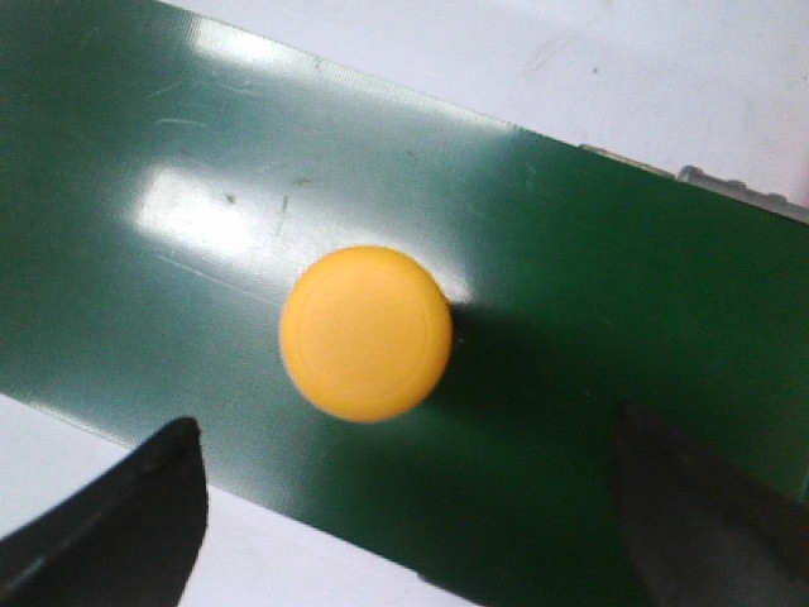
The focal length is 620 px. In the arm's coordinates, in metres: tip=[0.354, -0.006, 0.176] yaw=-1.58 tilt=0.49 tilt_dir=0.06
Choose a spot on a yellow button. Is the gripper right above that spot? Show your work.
Yellow button: pixel (367, 321)
Going straight down, the gripper lands at: (425, 419)
Offset right in the picture ≈ -0.008 m
Offset up in the picture ≈ 0.026 m
Picture right, in the arm's axes = (cos(yaw), sin(yaw)) = (cos(-1.58), sin(-1.58)) = (-0.009, -1.000)
Picture up, in the arm's axes = (-sin(yaw), cos(yaw)) = (1.000, -0.009)
Move = offset right * picture right + offset up * picture up = -0.008 * (-0.009, -1.000) + 0.026 * (1.000, -0.009) = (0.026, 0.008) m
Goal = tip + move = (0.354, -0.006) + (0.026, 0.008) = (0.380, 0.002) m
Distance to move = sqrt(0.026^2 + 0.008^2) = 0.027 m
Lined up (within 0.02 m)? 0.027 >= 0.02, so no
